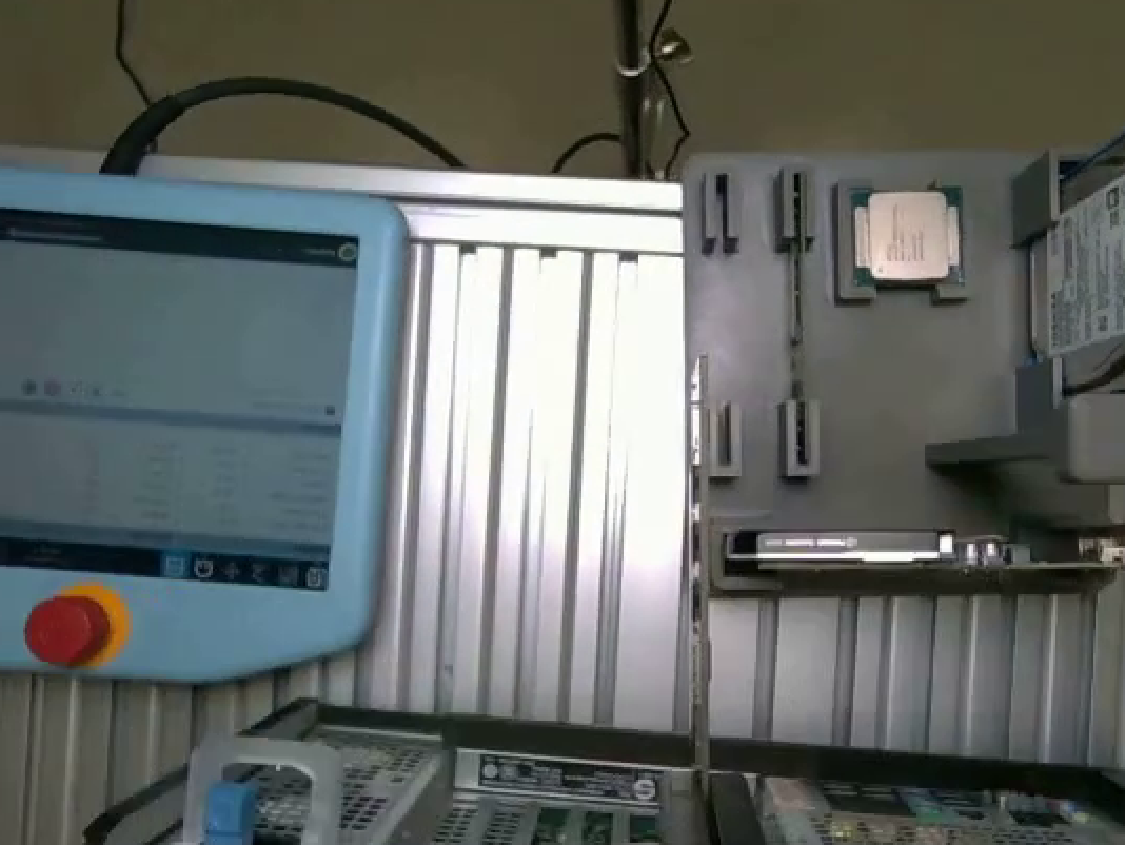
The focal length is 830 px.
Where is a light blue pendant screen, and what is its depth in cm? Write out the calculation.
Position in the image: (165, 414)
Endpoints: (152, 678), (188, 182)
Apparent size = √((188 - 152)² + (678 - 182)²) = 497 px
True size ≈ 22.6 cm
Depth = focal length · true size / apparent size = 830 · 22.6 / 497 = 37.7 cm
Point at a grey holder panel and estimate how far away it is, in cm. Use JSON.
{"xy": [873, 390], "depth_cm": 40.6}
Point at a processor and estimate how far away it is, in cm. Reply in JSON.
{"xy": [904, 239], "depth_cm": 39.4}
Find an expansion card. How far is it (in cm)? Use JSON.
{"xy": [913, 551], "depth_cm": 32.7}
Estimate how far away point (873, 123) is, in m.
1.271
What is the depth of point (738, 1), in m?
1.268
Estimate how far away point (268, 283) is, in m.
0.384
